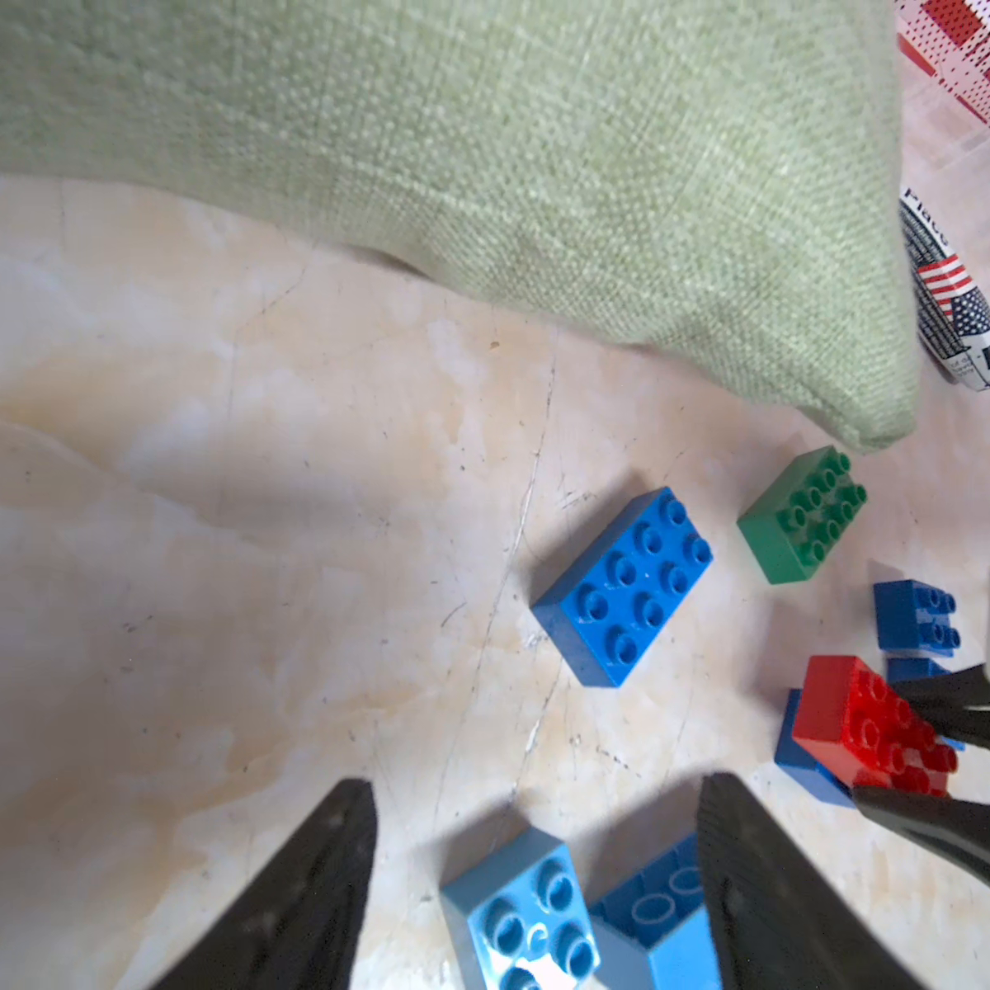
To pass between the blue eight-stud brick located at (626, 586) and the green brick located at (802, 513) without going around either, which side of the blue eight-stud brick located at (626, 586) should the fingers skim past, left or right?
Right
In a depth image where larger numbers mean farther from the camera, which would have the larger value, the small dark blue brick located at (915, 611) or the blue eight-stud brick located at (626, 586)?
The small dark blue brick
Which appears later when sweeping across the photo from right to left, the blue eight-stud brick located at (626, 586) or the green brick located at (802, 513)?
The blue eight-stud brick
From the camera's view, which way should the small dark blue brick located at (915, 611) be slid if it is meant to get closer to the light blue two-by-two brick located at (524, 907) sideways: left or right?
Left
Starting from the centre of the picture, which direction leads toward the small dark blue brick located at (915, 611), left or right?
Right
